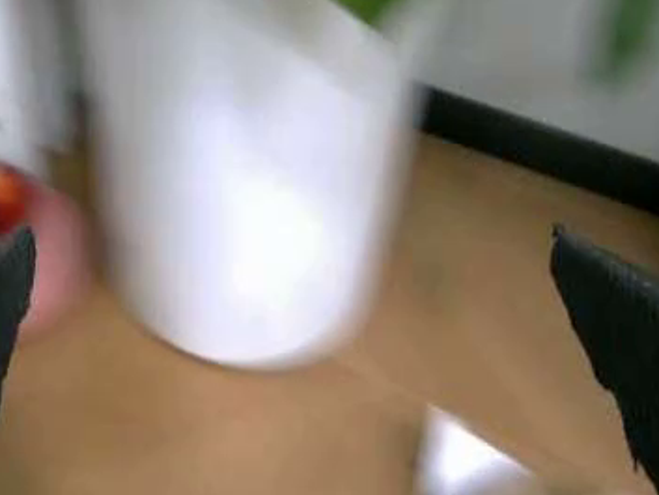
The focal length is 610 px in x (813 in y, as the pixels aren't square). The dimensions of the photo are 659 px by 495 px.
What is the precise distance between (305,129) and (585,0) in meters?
0.550

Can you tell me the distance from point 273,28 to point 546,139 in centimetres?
62.3

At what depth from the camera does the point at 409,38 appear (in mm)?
551

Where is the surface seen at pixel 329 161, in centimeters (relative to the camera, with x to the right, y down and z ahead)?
(-0.2, -5.9, 55.0)

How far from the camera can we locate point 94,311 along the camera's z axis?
66.6cm

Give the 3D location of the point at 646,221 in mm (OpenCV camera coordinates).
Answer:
(455, -29, 955)

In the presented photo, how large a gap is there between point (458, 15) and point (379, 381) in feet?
1.555

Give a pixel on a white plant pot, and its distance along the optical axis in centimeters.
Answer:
[234, 161], 52.5 centimeters

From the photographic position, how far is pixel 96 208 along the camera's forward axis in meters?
0.762

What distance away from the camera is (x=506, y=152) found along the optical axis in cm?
99.0

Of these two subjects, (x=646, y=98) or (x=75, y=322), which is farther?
(x=646, y=98)

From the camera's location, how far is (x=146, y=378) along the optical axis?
62.7cm

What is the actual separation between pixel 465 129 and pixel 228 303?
1.733 feet

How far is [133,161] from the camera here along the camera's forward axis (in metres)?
0.557

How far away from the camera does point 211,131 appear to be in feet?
1.679

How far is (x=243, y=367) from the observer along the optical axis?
0.659m

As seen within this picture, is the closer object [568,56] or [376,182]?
[376,182]

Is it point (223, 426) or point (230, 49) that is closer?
point (230, 49)
